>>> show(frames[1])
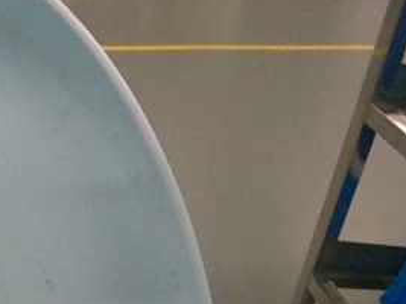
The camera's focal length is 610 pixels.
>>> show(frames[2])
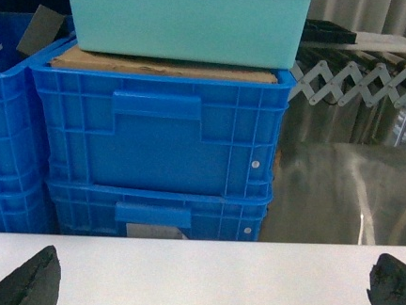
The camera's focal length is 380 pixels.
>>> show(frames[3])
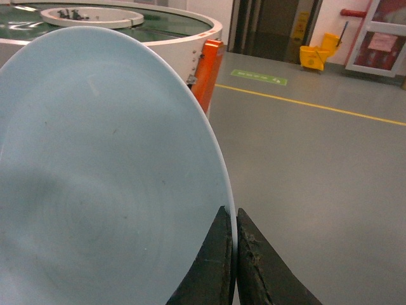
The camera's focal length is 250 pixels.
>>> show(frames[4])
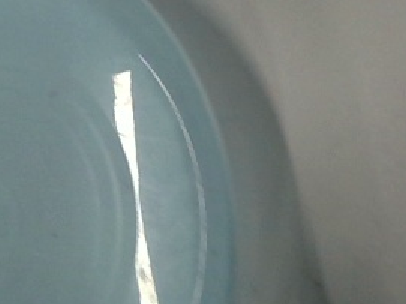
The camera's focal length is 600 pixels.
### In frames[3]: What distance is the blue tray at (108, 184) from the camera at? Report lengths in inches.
5.1 inches

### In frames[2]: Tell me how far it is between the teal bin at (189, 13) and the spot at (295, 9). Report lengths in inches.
5.1 inches

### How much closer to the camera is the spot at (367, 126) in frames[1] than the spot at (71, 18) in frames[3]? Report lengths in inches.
18.8 inches

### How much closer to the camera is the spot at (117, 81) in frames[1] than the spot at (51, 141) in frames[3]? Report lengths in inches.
2.1 inches

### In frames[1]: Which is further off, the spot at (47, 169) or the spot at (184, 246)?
the spot at (47, 169)

